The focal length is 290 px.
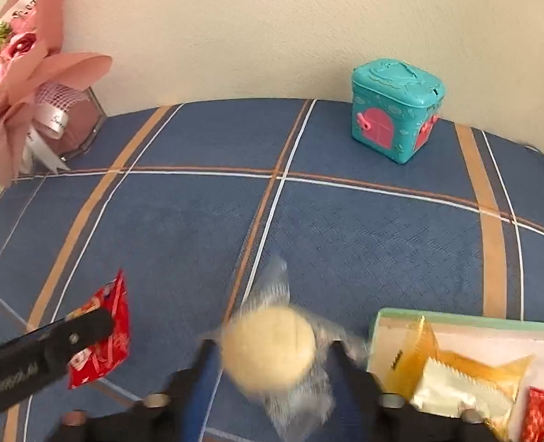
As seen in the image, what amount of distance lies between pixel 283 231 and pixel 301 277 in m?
0.044

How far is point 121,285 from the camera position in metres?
0.174

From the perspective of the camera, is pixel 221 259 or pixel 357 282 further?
pixel 221 259

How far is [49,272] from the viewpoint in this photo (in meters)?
0.258

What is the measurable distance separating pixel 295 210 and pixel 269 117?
156 mm

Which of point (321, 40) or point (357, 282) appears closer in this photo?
point (357, 282)

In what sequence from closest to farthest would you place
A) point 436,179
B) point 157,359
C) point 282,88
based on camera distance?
point 157,359 < point 436,179 < point 282,88

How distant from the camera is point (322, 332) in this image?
183 mm

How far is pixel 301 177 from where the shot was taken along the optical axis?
0.269 m

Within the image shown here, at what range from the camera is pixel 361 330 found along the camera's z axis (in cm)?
18.1

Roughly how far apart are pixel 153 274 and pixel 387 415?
22.1cm

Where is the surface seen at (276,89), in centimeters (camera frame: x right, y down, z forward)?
(0.6, -18.3, 36.5)

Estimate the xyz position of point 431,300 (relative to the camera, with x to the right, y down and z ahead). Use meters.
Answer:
(0.121, 0.055, 0.184)

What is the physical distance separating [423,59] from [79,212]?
0.463 meters

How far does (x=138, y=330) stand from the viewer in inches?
8.03

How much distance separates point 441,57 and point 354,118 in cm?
15.1

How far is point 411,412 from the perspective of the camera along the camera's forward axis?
61mm

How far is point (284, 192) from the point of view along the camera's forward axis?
0.260m

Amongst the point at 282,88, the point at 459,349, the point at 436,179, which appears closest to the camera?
the point at 459,349

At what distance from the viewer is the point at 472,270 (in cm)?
19.1

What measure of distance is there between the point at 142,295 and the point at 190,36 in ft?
1.100

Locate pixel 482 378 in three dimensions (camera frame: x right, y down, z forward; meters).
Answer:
(0.121, 0.081, 0.109)

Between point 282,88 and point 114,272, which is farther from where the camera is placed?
point 282,88
